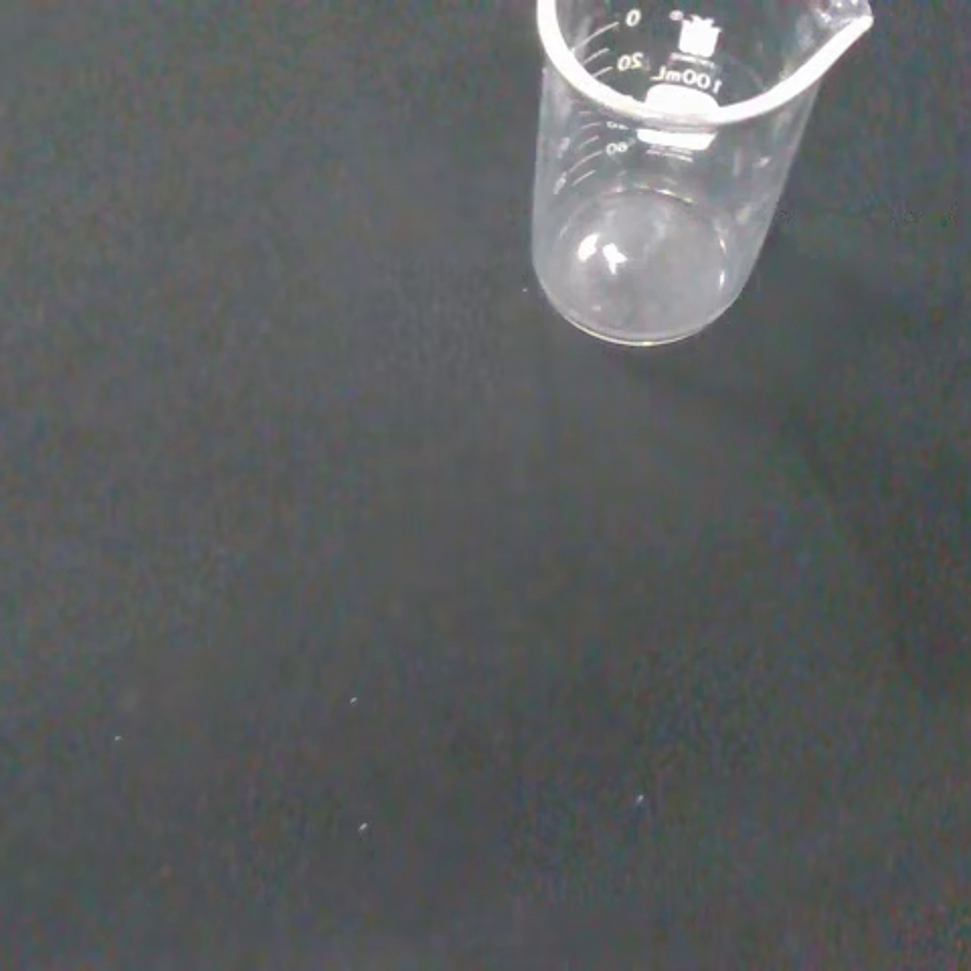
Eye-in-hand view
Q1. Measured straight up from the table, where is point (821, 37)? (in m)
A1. ~0.068 metres

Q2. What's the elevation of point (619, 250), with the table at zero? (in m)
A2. ~0.028 metres

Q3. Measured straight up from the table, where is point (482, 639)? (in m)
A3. ~0.000 metres

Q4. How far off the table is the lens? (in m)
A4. ~0.246 metres

